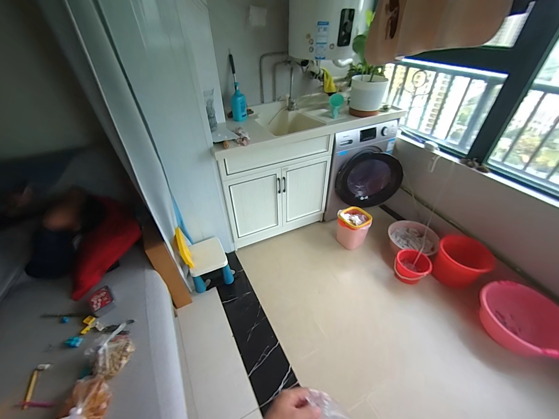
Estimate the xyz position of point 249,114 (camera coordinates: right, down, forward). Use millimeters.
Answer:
(-229, -712, 1816)

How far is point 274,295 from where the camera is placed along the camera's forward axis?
165.4cm

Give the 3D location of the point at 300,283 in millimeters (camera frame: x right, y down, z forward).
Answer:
(147, 522, 1703)

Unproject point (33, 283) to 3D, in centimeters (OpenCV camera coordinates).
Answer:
(-131.9, 39.5, 129.1)

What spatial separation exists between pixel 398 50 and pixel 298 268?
4.708ft

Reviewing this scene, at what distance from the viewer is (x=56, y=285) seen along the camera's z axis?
1.300 metres

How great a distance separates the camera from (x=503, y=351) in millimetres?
1367

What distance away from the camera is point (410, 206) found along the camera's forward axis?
200.9 cm

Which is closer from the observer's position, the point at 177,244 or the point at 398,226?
the point at 177,244

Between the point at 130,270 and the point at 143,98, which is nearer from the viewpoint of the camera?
the point at 143,98

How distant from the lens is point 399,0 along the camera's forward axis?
0.771 m

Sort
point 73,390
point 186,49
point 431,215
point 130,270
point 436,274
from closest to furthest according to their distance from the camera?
point 73,390 < point 186,49 < point 130,270 < point 436,274 < point 431,215

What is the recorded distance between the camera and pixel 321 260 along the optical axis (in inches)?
75.22

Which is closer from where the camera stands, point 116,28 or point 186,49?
point 116,28

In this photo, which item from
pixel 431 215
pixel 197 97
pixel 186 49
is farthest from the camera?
pixel 431 215

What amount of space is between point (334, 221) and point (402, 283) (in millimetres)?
737

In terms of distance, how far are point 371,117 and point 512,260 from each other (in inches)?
52.72

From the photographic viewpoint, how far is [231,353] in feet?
4.528

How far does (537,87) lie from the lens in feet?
4.326

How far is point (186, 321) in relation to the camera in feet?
5.133

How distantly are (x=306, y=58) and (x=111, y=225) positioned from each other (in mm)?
1566

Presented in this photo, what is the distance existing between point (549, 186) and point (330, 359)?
1622 millimetres

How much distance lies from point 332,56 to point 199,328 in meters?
1.932
